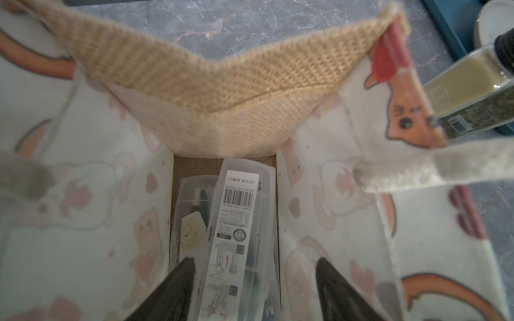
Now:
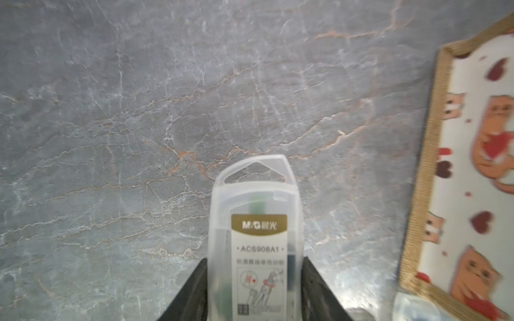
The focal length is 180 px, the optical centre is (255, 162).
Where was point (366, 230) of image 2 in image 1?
out of view
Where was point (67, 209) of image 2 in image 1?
out of view
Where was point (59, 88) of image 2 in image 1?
out of view
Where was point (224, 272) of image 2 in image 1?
moved
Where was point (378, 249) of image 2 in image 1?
out of view
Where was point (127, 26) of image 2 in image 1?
out of view
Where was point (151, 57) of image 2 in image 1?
out of view
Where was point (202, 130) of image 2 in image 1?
out of view
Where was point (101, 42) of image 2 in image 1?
out of view
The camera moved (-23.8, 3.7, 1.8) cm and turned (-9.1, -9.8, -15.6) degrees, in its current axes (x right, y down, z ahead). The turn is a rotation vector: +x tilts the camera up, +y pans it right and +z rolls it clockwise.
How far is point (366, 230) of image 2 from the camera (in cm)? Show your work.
In image 1: out of view, so can't triangulate
Depth ≈ 16.6 cm
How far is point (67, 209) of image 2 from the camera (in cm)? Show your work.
In image 1: out of view, so can't triangulate
Depth ≈ 16.3 cm
